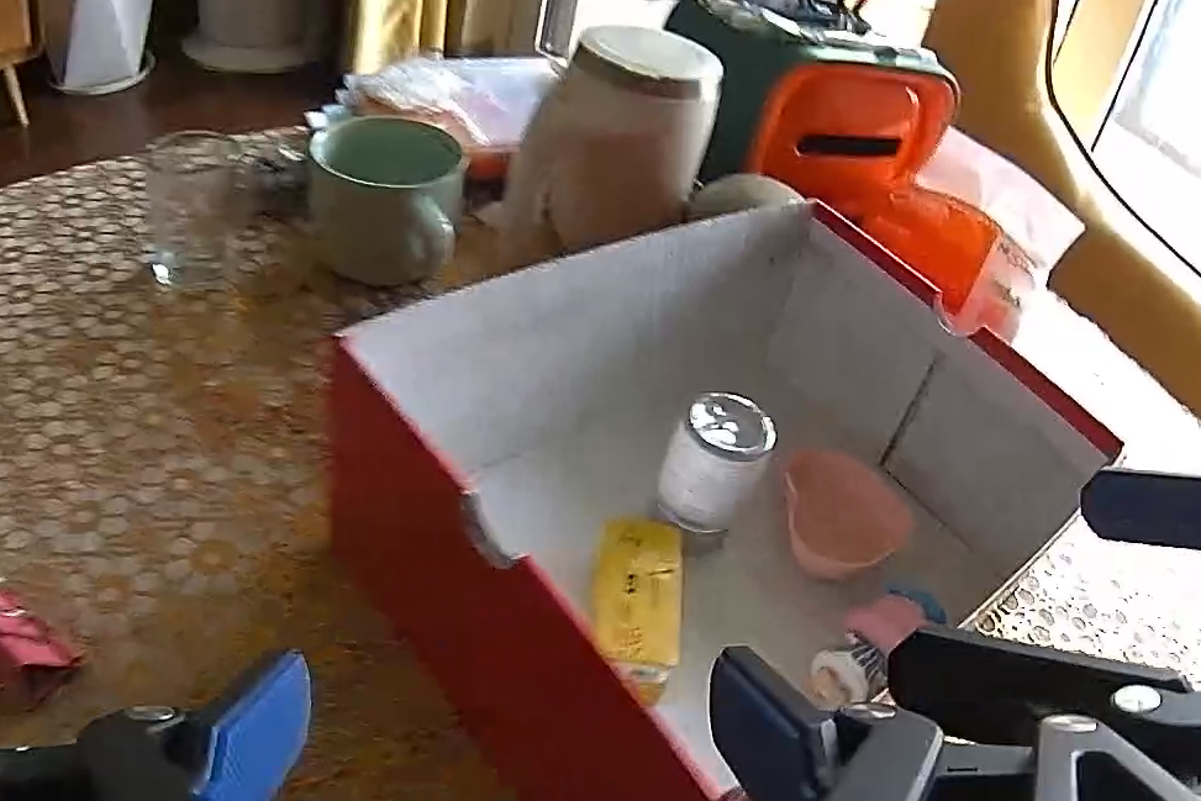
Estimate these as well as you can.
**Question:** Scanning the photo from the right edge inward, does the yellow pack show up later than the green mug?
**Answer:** No.

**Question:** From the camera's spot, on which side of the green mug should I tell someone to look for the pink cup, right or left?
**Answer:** Right.

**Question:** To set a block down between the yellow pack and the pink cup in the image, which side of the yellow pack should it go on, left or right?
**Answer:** Right.

